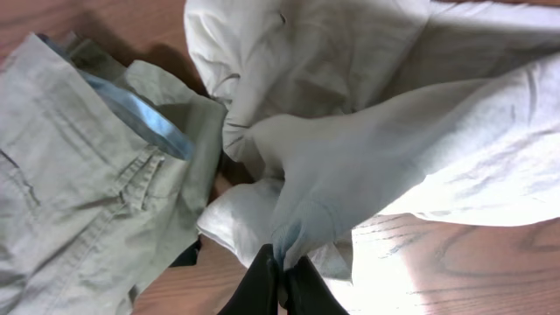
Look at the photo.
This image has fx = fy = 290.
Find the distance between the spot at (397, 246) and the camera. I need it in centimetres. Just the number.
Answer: 33.2
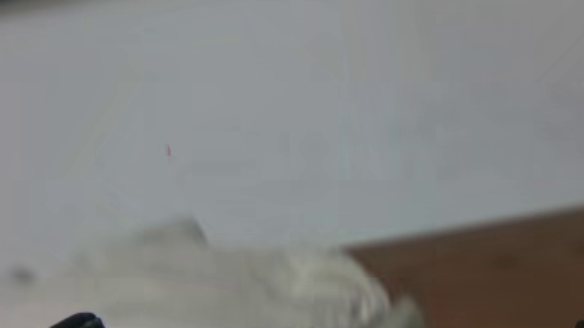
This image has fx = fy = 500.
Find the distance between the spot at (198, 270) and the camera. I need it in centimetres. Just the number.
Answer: 29.5
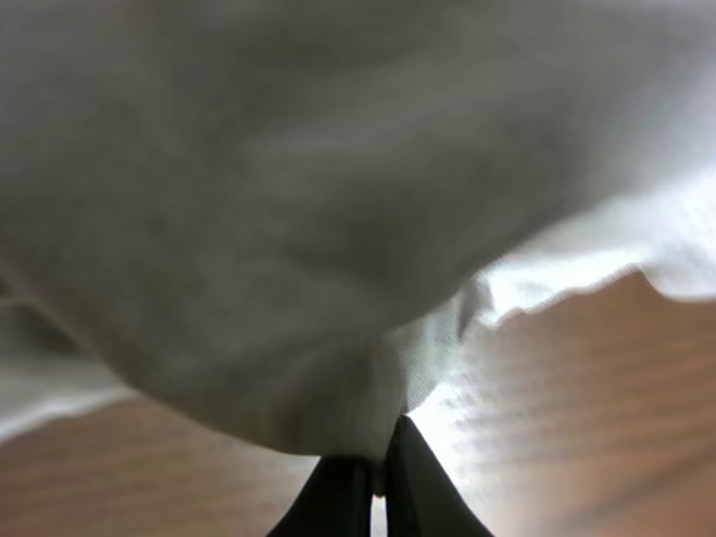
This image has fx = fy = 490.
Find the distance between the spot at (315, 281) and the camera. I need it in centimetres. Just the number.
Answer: 11.6
